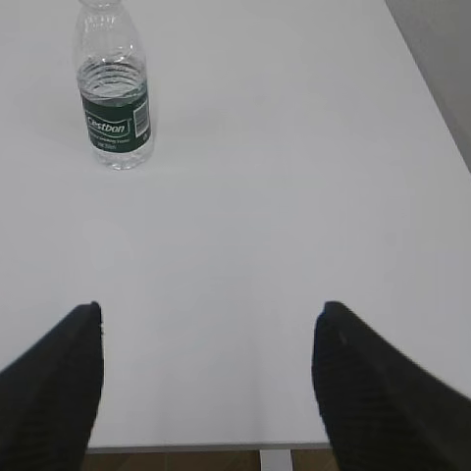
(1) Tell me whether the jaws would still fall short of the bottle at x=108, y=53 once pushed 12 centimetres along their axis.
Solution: Yes.
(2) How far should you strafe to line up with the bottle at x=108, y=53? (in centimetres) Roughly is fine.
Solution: Looks like 7 centimetres left.
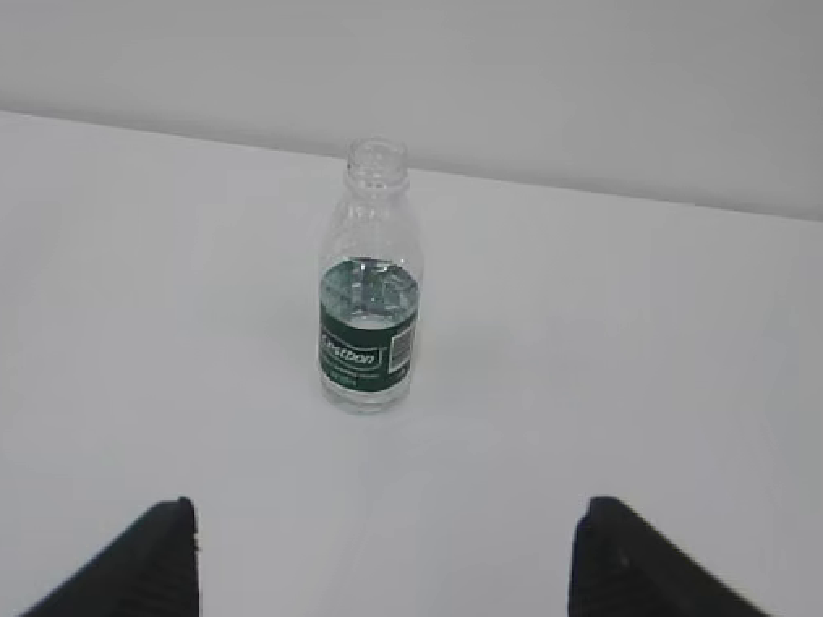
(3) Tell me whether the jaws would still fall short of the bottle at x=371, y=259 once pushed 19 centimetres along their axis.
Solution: Yes.
